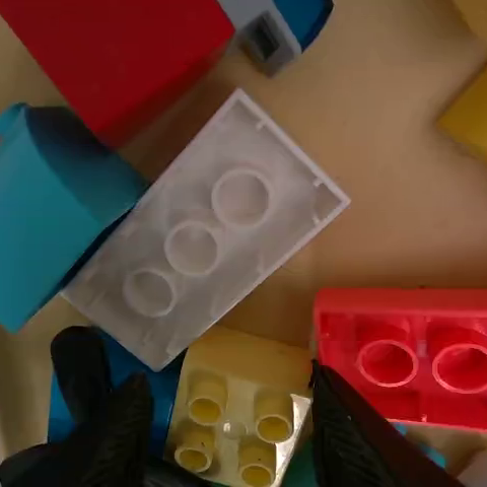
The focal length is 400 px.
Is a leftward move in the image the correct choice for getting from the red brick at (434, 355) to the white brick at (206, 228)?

Yes.

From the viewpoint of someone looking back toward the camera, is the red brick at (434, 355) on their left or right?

Left.

